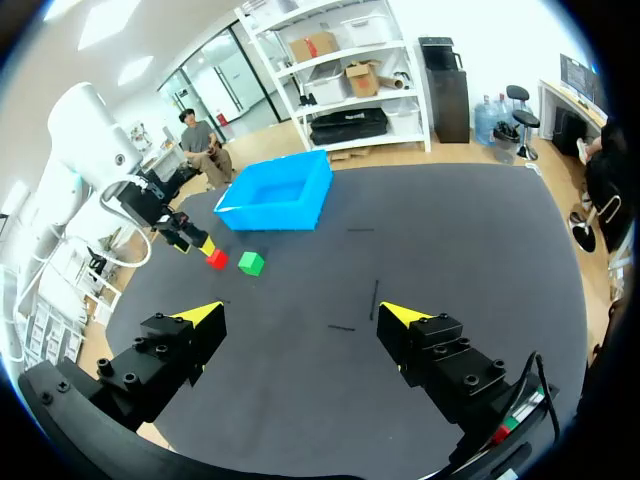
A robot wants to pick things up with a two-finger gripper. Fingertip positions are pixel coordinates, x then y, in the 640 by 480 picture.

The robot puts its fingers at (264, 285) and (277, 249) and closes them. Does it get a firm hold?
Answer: No

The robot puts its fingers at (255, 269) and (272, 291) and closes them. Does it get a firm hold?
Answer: No

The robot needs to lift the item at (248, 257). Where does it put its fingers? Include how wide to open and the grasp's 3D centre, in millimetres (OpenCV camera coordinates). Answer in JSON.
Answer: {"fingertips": [[246, 284], [259, 250]], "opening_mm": 73, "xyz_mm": [-99, 61, 371]}

